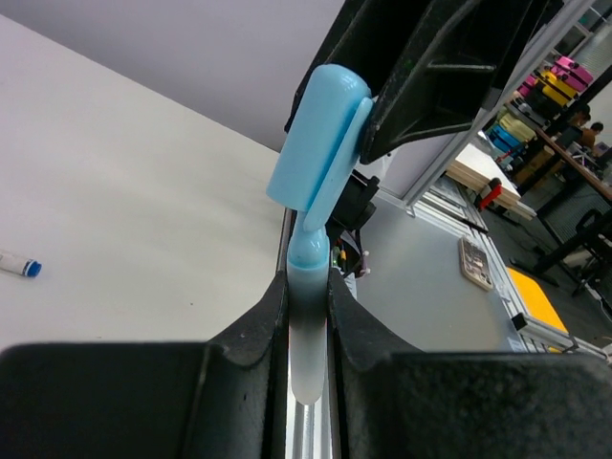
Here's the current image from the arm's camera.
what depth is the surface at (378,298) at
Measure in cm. 59 centimeters
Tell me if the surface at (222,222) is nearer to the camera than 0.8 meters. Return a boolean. True
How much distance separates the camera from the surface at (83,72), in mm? 619 millimeters
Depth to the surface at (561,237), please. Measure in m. 4.07 meters
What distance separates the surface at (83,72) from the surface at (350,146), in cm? 69 centimeters
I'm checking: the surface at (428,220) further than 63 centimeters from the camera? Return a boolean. True
